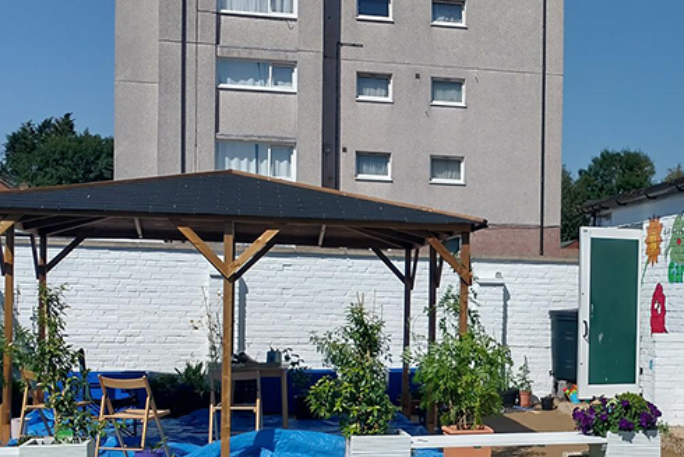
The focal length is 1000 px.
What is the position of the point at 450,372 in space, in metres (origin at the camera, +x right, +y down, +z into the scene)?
(1.06, 1.41, 9.72)

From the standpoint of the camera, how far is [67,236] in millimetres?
15602

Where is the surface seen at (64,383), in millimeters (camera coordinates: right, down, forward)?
(-2258, 1267, 8402)

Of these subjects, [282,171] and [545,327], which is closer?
[545,327]

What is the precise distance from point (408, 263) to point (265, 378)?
7.81 ft

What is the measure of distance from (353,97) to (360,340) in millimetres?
14650

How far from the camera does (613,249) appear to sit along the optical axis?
1294 cm

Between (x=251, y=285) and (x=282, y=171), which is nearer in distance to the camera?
(x=251, y=285)

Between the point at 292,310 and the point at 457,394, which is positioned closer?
the point at 457,394

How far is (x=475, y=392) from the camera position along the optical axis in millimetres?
9699

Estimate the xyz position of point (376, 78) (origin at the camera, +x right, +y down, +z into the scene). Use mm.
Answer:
(849, -3684, 24528)

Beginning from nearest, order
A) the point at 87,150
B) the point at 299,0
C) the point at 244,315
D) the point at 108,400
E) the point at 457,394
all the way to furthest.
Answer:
the point at 457,394
the point at 108,400
the point at 244,315
the point at 299,0
the point at 87,150

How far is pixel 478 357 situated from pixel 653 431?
1.94 metres

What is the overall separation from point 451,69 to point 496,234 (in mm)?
4260

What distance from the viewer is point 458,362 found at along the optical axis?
9.76 meters

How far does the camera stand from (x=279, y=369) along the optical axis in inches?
467

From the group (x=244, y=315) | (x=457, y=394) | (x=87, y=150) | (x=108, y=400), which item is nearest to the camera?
(x=457, y=394)

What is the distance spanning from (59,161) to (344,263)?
160ft

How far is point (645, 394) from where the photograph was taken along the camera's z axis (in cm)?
1146

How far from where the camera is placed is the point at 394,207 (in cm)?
1043

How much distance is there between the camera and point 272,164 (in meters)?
23.6

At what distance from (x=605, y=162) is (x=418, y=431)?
179 ft

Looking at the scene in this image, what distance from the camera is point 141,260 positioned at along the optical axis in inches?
601
